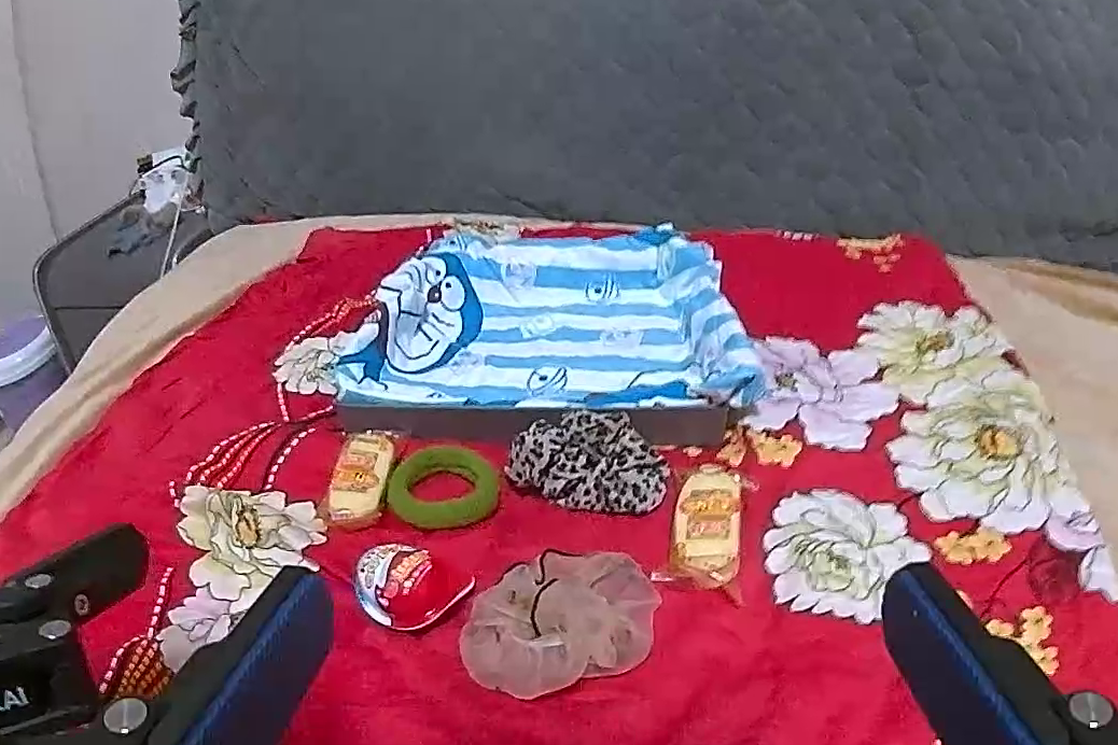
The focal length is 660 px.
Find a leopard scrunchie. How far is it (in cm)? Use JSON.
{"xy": [589, 462], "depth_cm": 42.8}
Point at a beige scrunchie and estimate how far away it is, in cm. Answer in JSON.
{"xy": [560, 623], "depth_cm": 31.2}
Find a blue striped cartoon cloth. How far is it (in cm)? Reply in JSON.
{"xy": [555, 327], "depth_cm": 62.2}
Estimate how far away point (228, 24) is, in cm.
77.7
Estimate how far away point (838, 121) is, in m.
0.794
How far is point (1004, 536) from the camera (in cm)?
36.6
